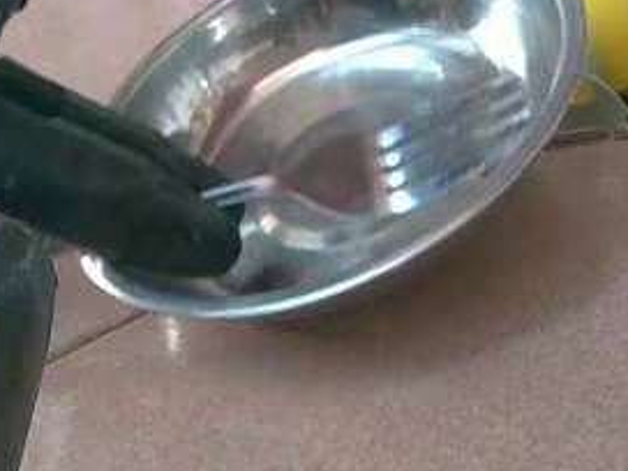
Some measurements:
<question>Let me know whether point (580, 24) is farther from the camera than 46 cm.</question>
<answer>No.</answer>
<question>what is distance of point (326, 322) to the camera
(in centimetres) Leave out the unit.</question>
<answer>22.7</answer>
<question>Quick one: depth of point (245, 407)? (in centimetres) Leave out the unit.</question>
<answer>21.3</answer>
